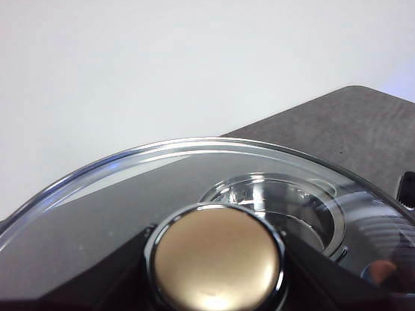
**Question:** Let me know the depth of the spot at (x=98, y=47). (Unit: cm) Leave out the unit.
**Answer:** 74.8

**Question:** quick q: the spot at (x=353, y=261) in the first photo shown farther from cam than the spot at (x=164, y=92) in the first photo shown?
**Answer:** nope

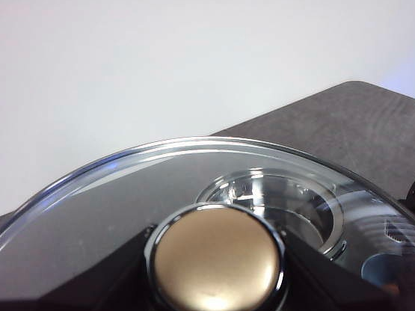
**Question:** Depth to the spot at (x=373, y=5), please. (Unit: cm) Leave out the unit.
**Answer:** 108.1

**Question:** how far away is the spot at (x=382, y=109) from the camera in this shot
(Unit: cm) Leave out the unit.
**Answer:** 99.7

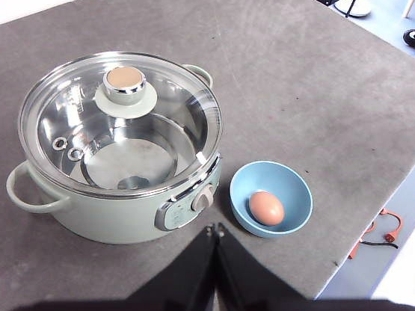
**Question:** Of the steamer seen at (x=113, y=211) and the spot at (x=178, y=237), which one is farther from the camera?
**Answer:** spot at (x=178, y=237)

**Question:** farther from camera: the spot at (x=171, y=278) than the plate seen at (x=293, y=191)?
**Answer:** nope

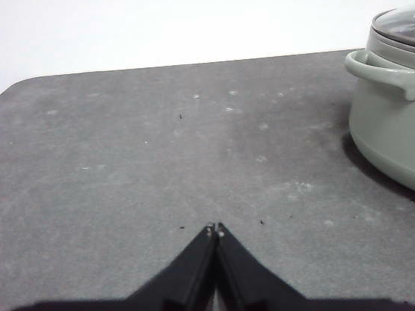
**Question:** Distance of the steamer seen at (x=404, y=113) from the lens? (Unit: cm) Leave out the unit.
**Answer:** 28.5

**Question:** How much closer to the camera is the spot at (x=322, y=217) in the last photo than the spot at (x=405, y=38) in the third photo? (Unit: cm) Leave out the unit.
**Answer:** 204.0

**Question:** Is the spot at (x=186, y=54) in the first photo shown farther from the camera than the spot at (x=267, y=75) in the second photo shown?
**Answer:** nope

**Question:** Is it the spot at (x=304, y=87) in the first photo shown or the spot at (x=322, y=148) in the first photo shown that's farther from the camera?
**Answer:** spot at (x=304, y=87) in the first photo shown

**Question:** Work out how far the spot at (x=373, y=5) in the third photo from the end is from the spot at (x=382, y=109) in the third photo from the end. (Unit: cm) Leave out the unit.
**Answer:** 34.9

